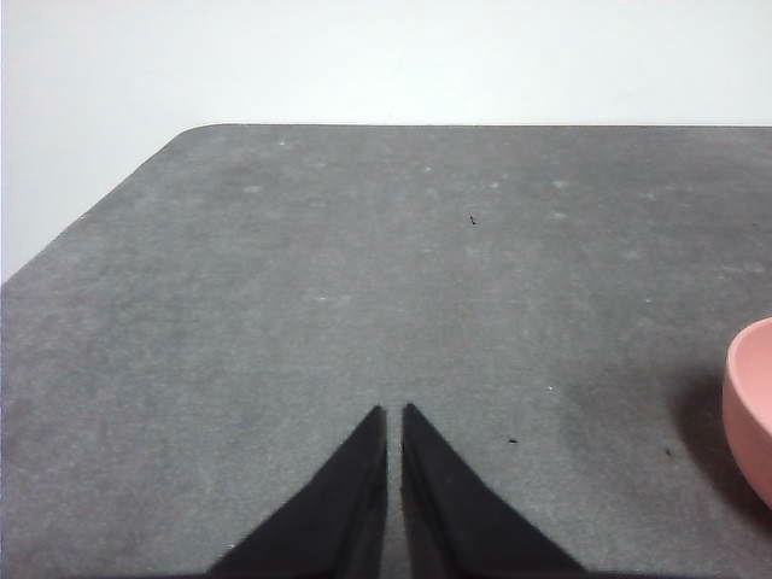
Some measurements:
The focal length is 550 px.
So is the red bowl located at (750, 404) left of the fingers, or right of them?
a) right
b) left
a
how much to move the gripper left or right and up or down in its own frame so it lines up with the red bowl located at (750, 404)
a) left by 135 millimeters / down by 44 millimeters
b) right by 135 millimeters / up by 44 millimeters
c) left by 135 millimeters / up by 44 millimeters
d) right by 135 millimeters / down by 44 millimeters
d
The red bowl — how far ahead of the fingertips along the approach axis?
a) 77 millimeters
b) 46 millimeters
a
